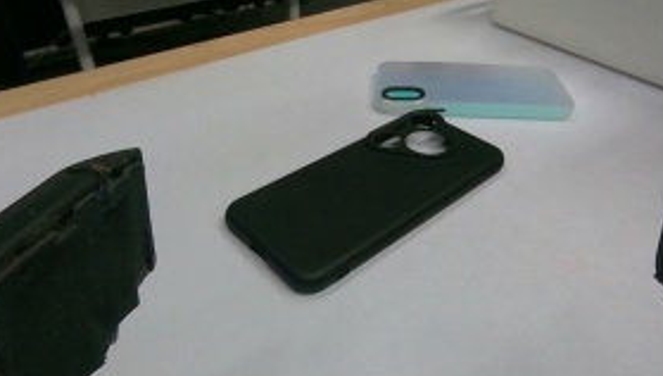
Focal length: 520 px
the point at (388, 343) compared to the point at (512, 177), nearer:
The point at (388, 343).
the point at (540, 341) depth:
22.1 cm.
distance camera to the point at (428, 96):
38.3 cm.
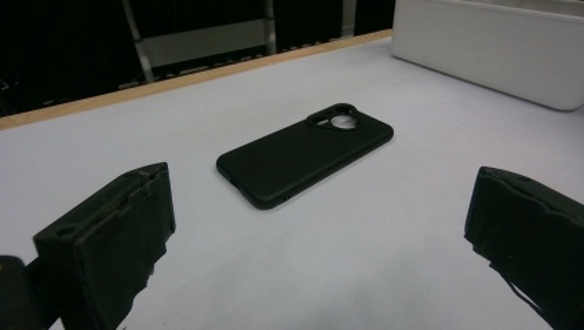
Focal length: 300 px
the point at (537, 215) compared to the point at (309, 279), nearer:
The point at (537, 215).
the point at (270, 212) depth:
21.9 cm.
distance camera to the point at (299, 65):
46.9 cm.
